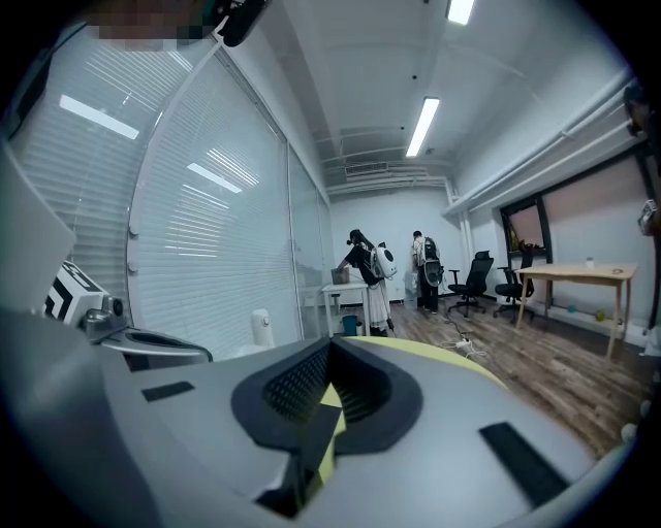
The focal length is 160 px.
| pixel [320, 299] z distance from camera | 200.5 cm |
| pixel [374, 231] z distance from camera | 344.7 cm |
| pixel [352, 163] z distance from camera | 313.7 cm |
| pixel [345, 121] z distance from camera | 203.1 cm |
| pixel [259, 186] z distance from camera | 89.1 cm |
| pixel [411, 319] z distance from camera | 230.6 cm |
